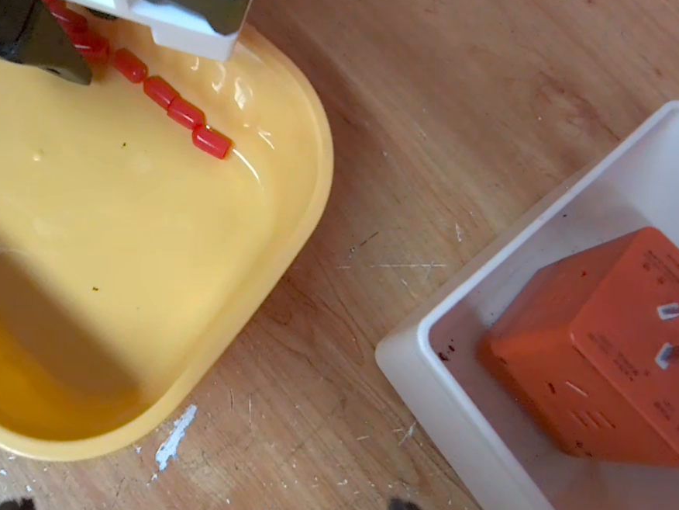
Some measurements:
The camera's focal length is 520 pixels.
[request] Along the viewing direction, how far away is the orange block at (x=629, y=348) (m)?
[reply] I'd estimate 0.211 m.
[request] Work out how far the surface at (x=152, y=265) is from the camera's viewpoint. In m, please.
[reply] It's about 0.232 m away.
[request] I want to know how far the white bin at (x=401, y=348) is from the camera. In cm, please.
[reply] Around 20.5 cm.
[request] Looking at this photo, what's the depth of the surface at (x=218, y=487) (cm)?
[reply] Depth: 22.0 cm.
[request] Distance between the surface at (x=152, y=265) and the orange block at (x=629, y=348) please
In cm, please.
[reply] 18.8 cm or so.
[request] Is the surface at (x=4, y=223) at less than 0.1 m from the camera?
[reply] no
